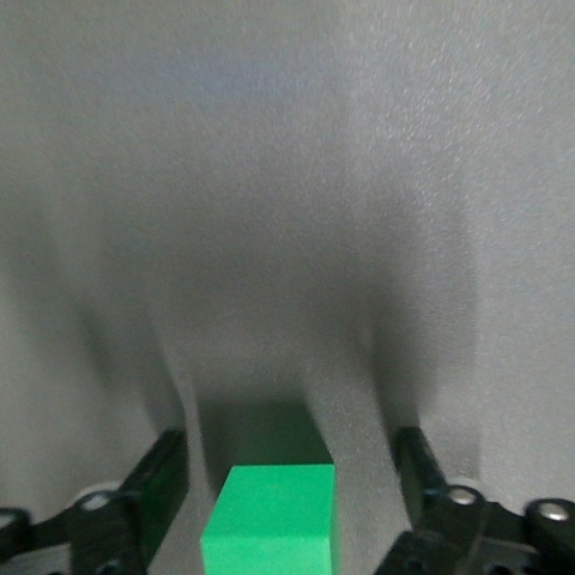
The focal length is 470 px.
Q1. Fingertips: closer than 0.07 m to the green cube @ (270, 519)?
A1. yes

